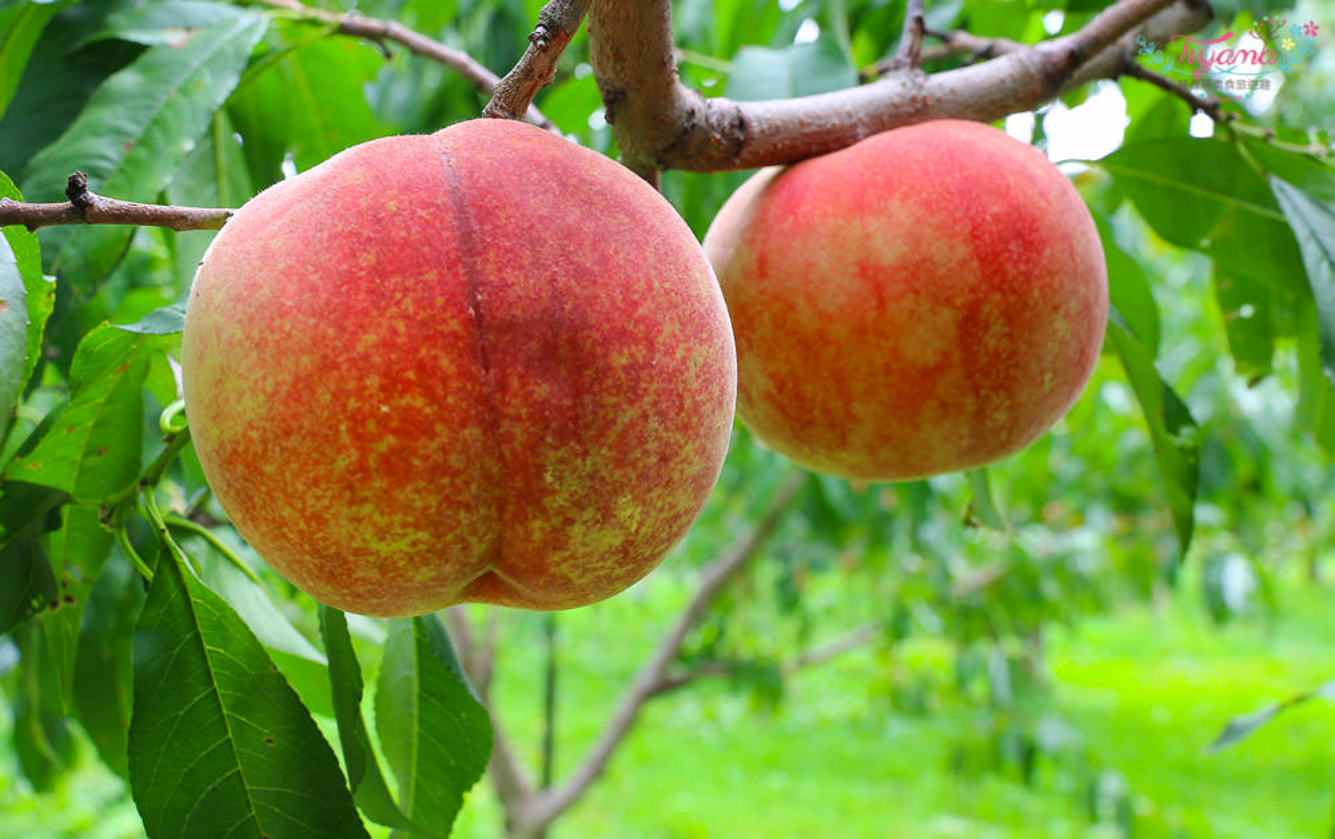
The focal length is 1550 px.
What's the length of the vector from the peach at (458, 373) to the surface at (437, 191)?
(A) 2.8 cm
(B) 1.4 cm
(A) 2.8 cm
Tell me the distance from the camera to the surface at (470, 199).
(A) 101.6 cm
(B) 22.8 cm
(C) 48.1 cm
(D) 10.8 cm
(B) 22.8 cm
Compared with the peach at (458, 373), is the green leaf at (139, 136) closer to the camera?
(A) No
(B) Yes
(A) No
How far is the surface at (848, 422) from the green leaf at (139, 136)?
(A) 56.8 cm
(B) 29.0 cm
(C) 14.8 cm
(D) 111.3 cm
(C) 14.8 cm
